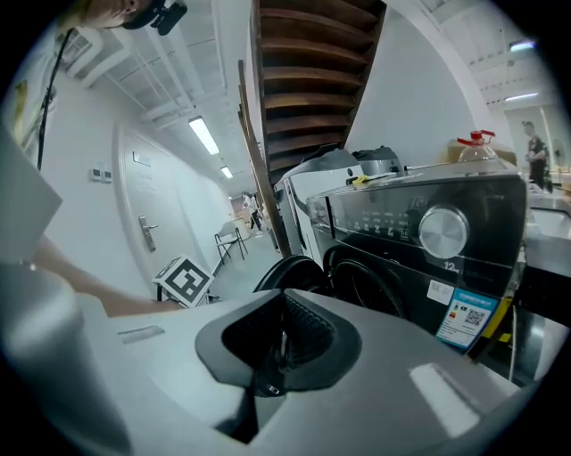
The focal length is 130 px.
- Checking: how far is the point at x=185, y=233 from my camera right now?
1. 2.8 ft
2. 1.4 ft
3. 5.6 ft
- 3.
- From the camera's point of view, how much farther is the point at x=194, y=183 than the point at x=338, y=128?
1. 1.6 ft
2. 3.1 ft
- 2.
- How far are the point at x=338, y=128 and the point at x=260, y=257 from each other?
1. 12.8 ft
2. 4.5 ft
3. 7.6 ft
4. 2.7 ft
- 3.
